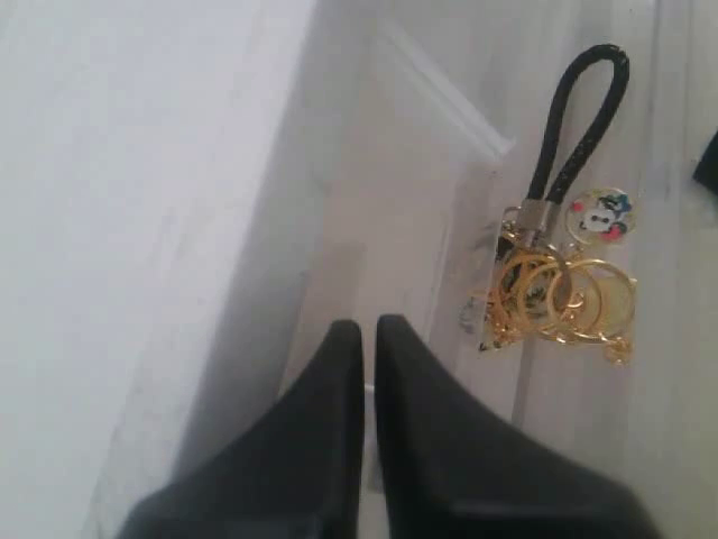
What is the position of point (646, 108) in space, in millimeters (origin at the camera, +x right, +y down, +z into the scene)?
(159, -75, 306)

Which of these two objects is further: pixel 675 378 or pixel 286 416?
pixel 675 378

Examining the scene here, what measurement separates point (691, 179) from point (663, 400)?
112 millimetres

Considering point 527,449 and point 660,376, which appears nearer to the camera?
point 527,449

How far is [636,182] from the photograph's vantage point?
0.964 ft

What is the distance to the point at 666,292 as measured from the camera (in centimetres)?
27.3

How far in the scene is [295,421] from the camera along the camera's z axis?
7.2cm

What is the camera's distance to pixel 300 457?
63 mm

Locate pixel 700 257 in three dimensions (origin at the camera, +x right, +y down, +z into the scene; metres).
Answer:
(0.166, 0.006, 0.269)

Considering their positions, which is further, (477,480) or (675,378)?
(675,378)

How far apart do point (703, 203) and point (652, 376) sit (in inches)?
3.52

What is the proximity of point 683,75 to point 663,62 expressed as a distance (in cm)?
1.4

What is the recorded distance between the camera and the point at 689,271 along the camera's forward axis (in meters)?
0.270

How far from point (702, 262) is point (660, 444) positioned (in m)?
0.088

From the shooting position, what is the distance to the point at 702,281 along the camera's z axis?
26.7 cm

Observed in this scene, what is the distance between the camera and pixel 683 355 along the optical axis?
10.32 inches

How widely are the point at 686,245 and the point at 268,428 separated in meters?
0.267

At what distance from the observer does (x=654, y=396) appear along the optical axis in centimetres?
26.1

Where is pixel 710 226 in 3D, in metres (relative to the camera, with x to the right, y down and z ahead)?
(0.172, -0.009, 0.272)

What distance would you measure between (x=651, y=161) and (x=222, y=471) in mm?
298

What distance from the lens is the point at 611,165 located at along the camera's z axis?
0.293 metres
